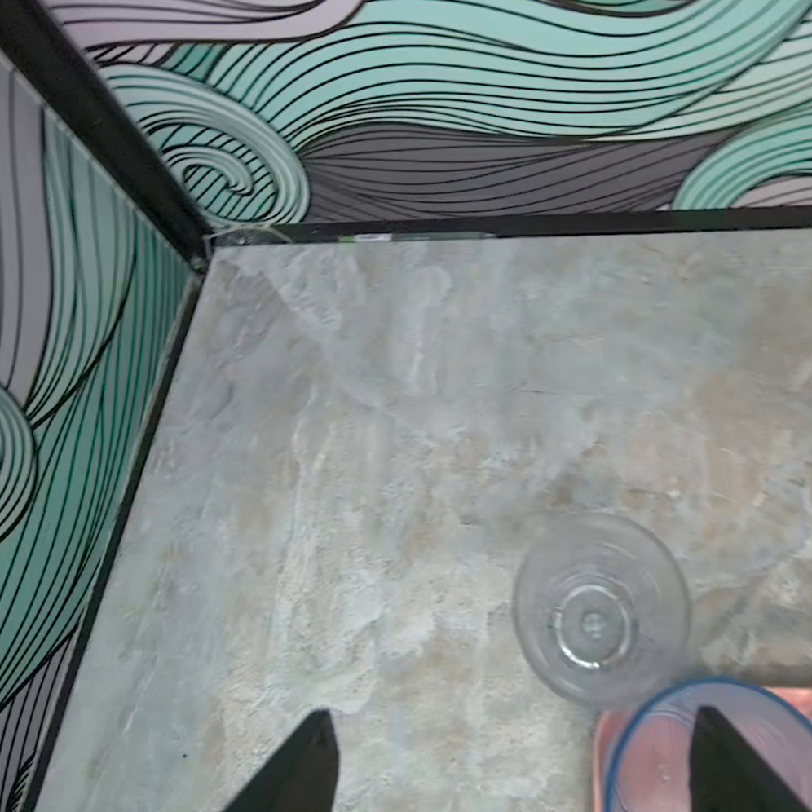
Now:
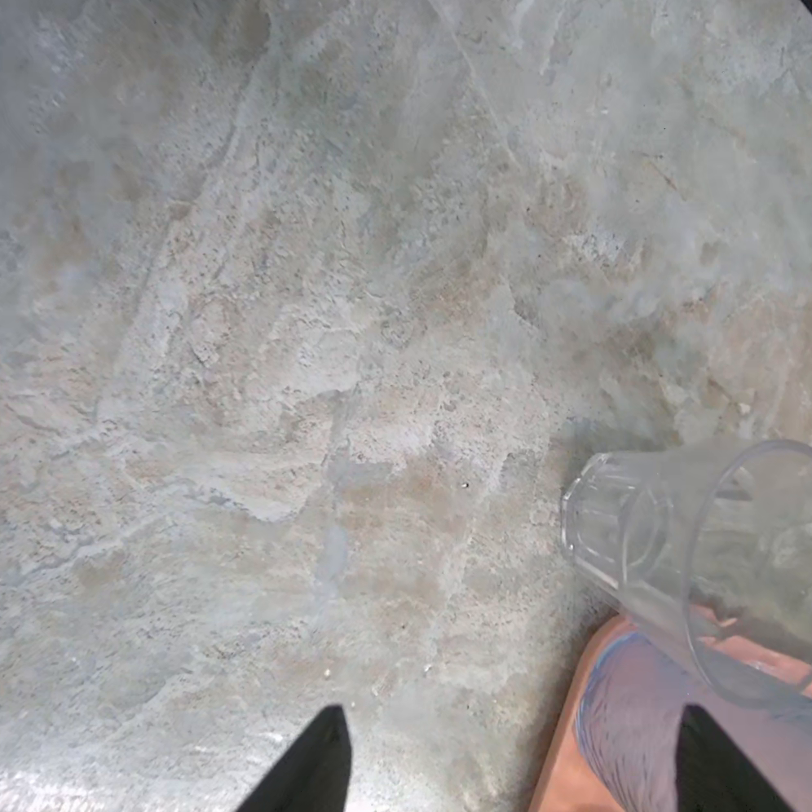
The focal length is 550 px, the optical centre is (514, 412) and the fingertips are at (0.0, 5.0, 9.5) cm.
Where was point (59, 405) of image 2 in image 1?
[248, 687]
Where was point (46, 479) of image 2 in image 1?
[249, 728]
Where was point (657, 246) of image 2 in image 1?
[545, 431]
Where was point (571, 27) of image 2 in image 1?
[442, 359]
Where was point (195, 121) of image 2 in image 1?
[278, 525]
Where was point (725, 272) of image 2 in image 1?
[608, 415]
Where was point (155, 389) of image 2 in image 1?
[286, 660]
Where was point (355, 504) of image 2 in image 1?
[399, 685]
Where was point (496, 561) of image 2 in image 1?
[505, 690]
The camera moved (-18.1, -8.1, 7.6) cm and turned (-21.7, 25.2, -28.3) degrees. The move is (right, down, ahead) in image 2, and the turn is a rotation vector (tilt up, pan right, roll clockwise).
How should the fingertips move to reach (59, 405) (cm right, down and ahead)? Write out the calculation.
Same point in image 1: (248, 687)
Lens distortion: small
Without the rotation = (248, 687) rotated by (21.7, -25.2, 28.3) degrees = (-212, 247)
Parallax in x = -212 - 59 = -271 px
Pixels from centre = -212 - 514 = -726 px
Depth = (focal length * move right - pixels from centre * move ahead) / parallax = (550 * (-18.1) - (-726) * 7.6) / (-271) = (-9955 - (-5517.6)) / (-271) = -4437.4 / (-271) = 16.4 cm
Right of the camera = (x - centre x) * depth / focal length = (59 - 514) * 16.4 / 550 = -13.6 cm
Down from the camera = (y - centre y) * depth / focal length = (405 - 412) * 16.4 / 550 = -0.2 cm
From the fingertips = (right, down, depth) - fingertips = (-13.6, -0.2, 16.4) - (0.0, 5.0, 9.5) = (-13.6, -5.2, 6.9) cm
Between the fingers? no
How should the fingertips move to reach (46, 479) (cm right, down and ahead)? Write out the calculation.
Same point in image 1: (249, 728)
Lens distortion: small
Without the rotation = (249, 728) rotated by (21.7, -25.2, 28.3) degrees = (-222, 297)
Parallax in x = -222 - 46 = -268 px
Pixels from centre = -222 - 514 = -736 px
Depth = (focal length * move right - pixels from centre * move ahead) / parallax = (550 * (-18.1) - (-736) * 7.6) / (-268) = (-9955 - (-5593.6)) / (-268) = -4361.4 / (-268) = 16.3 cm
Right of the camera ~ -13.9 cm
Down from the camera ~ 1.8 cm
From the fingertips = (right, down, depth) - fingertips = (-13.9, 1.8, 16.3) - (0.0, 5.0, 9.5) = (-13.9, -3.2, 6.8) cm
Between the fingers? no
